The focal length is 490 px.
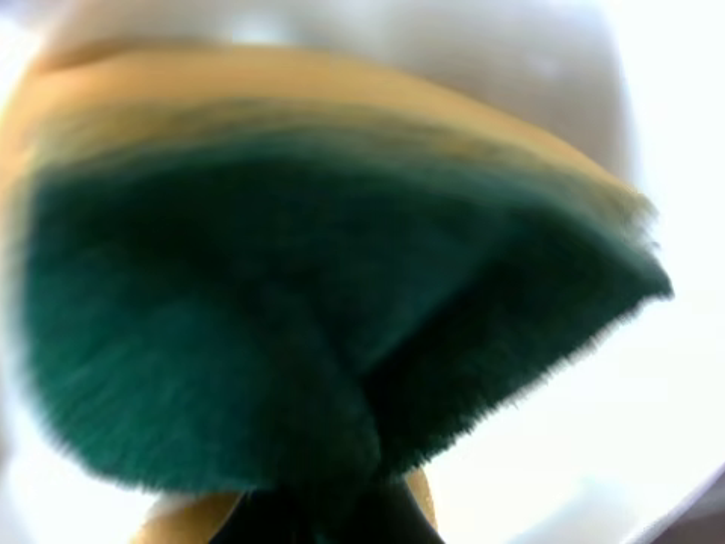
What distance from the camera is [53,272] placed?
2.85 inches

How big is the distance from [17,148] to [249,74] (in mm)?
35

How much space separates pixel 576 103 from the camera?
0.100 meters

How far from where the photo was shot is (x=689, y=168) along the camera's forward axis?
112mm

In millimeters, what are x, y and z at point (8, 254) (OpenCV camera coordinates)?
(-53, -3, 70)

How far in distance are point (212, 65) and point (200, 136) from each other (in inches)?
0.44

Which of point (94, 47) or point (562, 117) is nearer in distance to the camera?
point (94, 47)

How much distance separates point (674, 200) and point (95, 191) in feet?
0.390

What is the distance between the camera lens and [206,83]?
71 mm

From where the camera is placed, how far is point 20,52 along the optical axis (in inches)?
2.38

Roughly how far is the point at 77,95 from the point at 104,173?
0.036 feet

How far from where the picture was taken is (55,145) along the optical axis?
2.59 inches

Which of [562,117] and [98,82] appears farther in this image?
[562,117]

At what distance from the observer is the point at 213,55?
0.236 ft

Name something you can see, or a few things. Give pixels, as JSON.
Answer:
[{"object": "yellow-and-green sponge", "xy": [298, 302]}]

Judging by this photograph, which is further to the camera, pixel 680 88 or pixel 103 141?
pixel 680 88

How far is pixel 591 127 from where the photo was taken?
4.09 inches

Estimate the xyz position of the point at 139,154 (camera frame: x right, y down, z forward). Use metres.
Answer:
(-0.032, -0.017, 0.068)
